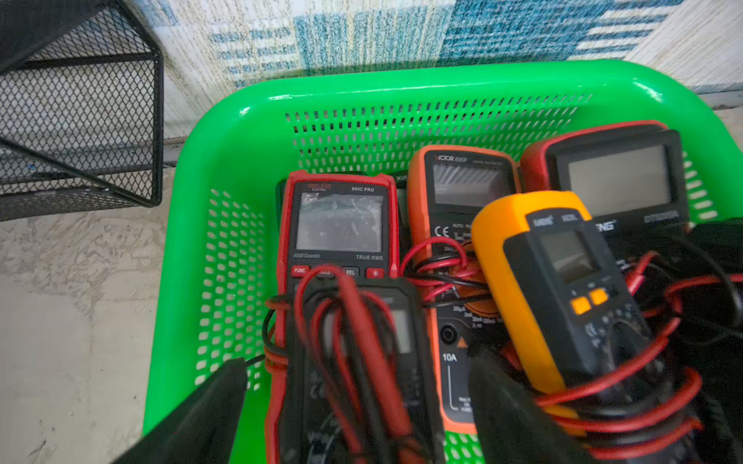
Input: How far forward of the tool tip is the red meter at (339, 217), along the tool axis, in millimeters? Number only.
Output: 88
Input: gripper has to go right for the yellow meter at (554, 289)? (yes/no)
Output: yes
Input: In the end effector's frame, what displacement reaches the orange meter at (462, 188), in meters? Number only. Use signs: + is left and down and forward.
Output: [-0.070, -0.029, +0.105]
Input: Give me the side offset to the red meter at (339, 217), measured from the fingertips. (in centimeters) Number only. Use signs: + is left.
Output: +1.3
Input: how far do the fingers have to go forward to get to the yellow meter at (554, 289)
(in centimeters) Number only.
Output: 2.0
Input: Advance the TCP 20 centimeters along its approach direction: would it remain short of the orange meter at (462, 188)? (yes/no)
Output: no
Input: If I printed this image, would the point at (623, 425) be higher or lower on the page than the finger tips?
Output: lower
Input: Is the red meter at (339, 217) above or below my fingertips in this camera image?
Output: above
